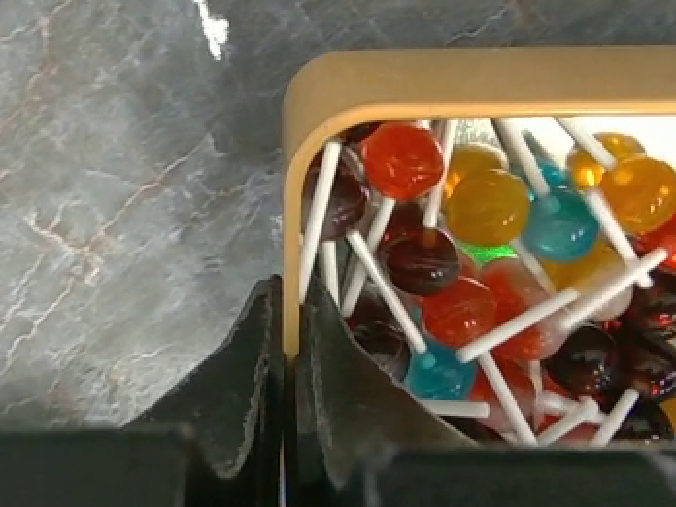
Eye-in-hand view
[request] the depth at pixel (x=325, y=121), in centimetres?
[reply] about 11.2 cm
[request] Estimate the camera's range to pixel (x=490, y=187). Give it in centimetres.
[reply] about 16.0 cm
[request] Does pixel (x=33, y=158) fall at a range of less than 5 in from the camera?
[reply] no
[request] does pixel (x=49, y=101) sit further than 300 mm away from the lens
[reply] no
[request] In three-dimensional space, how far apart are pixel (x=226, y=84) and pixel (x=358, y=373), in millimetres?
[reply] about 94 mm
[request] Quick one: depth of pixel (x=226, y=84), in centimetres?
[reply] about 16.9 cm
